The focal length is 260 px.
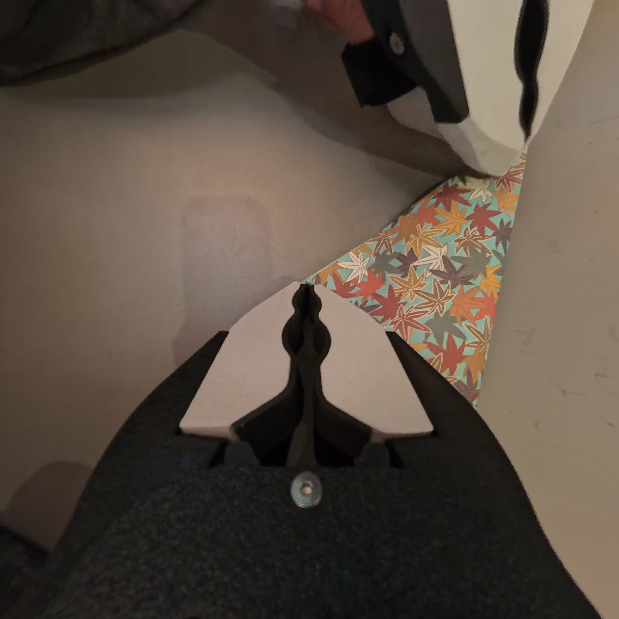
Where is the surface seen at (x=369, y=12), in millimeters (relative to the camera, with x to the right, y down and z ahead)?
(18, -88, 77)

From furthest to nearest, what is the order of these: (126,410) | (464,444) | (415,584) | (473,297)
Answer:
(126,410) → (473,297) → (464,444) → (415,584)

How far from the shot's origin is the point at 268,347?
0.087m

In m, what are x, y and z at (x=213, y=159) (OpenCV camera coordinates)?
(-0.057, -0.089, 0.153)

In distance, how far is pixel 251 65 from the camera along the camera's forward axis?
0.505 feet

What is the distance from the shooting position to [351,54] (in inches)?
4.24

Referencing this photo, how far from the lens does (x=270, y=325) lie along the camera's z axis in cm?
9.7

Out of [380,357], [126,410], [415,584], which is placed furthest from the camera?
[126,410]

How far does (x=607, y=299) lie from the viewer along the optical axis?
141 millimetres

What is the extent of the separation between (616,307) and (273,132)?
0.214m

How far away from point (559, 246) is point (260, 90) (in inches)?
7.54

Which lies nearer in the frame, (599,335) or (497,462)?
(497,462)

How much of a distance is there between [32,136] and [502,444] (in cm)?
32.6

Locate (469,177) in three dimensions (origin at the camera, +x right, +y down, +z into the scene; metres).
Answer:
(0.086, -0.071, 0.140)

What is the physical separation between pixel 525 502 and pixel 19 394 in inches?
9.29

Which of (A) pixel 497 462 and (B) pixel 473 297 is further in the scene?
(B) pixel 473 297

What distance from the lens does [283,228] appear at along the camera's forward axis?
15.1 cm

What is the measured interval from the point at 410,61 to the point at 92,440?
0.756 ft

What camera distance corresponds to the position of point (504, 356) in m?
0.143

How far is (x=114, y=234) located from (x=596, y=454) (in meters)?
0.295

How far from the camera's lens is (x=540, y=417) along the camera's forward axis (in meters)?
0.140

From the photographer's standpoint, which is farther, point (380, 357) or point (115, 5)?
point (115, 5)

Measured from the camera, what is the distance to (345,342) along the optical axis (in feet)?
0.296
